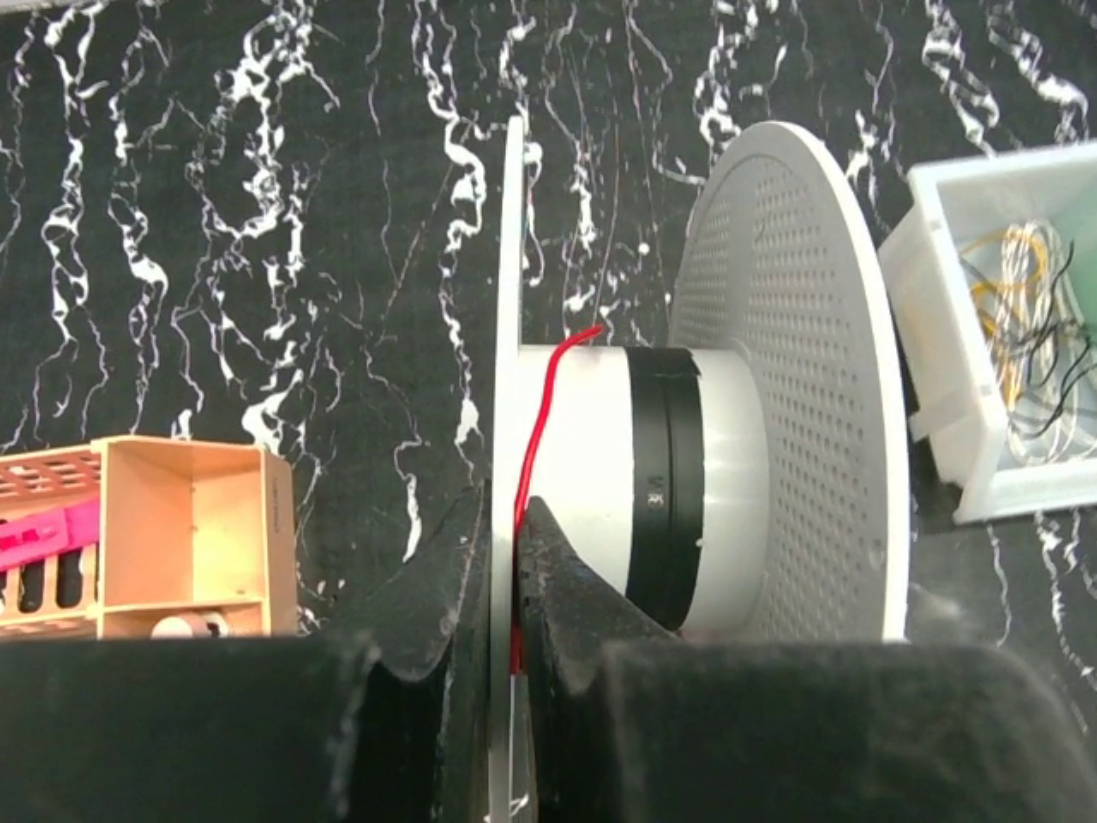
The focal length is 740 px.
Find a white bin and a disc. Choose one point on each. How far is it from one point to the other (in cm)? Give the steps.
White bin: pixel (1087, 187), depth: about 39.6 cm
Disc: pixel (779, 300), depth: about 16.7 cm
Offset across the image: about 26.9 cm
Depth offset = 39.6 - 16.7 = 22.9 cm
Total distance = sqrt(offset across the image^2 + depth offset^2) = sqrt(26.9^2 + 22.9^2) = 35.3 cm
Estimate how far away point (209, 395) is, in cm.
46.1
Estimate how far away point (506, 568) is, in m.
0.113
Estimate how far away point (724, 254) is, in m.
0.206
